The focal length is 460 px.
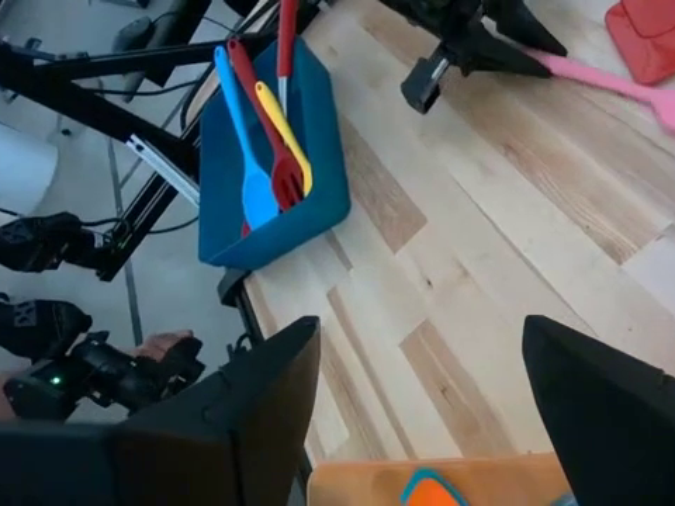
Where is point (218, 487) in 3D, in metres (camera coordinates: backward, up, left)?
(-0.056, -0.028, 0.014)

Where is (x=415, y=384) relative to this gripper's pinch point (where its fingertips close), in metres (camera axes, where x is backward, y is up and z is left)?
(-0.271, -0.092, -0.045)

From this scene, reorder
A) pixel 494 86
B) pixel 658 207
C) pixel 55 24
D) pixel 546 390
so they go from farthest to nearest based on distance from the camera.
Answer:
pixel 55 24 → pixel 494 86 → pixel 658 207 → pixel 546 390

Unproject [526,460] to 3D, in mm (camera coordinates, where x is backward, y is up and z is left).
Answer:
(-303, -144, -131)

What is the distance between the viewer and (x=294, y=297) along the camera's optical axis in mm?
511

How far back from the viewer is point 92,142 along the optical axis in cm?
393.0

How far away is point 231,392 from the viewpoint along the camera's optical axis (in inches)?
2.68

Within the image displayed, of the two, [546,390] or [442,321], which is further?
[442,321]

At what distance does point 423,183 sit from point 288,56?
0.783 feet

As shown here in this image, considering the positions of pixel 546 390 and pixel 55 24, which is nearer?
pixel 546 390

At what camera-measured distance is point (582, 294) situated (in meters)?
0.31

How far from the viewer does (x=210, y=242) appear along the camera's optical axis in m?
0.55

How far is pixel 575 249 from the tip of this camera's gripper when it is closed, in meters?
0.27

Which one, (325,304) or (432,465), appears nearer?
(432,465)

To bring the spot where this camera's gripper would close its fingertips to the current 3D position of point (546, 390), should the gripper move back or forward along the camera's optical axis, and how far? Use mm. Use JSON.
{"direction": "back", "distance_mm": 18}

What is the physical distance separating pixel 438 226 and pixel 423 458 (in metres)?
0.20

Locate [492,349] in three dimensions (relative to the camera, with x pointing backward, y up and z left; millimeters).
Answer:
(-342, -75, -120)

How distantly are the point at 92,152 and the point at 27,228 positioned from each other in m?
3.55

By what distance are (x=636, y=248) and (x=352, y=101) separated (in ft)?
1.18

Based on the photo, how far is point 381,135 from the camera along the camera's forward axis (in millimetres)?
493

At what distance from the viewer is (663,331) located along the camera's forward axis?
0.883 ft

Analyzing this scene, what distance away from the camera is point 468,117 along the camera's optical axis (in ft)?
1.38

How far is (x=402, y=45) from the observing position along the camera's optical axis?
513mm

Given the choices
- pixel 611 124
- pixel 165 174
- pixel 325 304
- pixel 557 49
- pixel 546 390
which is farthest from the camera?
pixel 165 174

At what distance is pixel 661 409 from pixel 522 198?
0.33m

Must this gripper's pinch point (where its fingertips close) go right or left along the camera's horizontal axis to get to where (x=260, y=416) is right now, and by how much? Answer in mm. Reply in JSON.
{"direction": "left", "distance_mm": 32}

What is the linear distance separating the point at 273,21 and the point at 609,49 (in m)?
0.49
